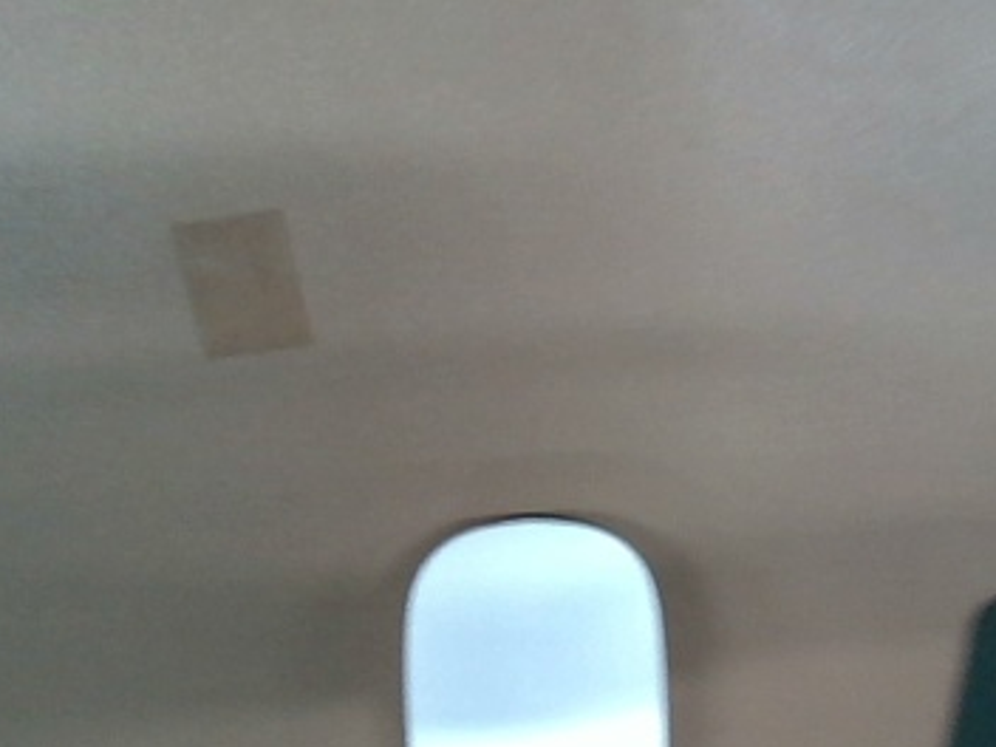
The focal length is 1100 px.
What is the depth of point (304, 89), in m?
0.225
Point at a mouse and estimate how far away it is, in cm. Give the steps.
Location: (536, 722)
Edge pixels: (406, 730), (669, 730)
Size in the image = 669 - 406 = 263 px
Physical size ≈ 6.2 cm
Distance = focal length · physical size / size in the image = 1100 · 6.2 / 263 = 25.9 cm
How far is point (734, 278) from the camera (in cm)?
24.4
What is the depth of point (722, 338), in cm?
24.7
